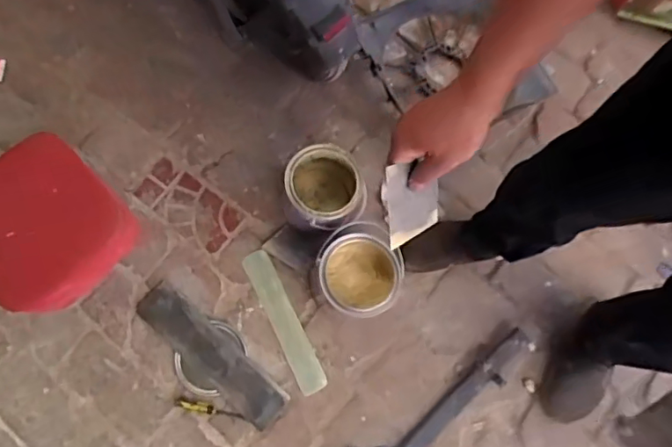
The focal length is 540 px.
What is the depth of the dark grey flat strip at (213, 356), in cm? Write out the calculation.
Edge pixels: (148, 291), (277, 418)
Actual span ≈ 37.3 cm
Span in the image = √((277 - 148)² + (418 - 291)²) = 181 px
Depth = focal length · actual span / span in the image = 540 · 37.3 / 181 = 111.3 cm
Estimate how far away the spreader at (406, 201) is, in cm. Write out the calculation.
Edge pixels: (395, 163), (395, 249)
Actual span ≈ 10.1 cm
Span in the image = 249 - 163 = 86 px
Depth = focal length · actual span / span in the image = 540 · 10.1 / 86 = 63.4 cm
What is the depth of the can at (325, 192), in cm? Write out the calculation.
Edge pixels: (324, 143), (324, 231)
Actual span ≈ 18.9 cm
Span in the image = 231 - 143 = 88 px
Depth = focal length · actual span / span in the image = 540 · 18.9 / 88 = 116.0 cm
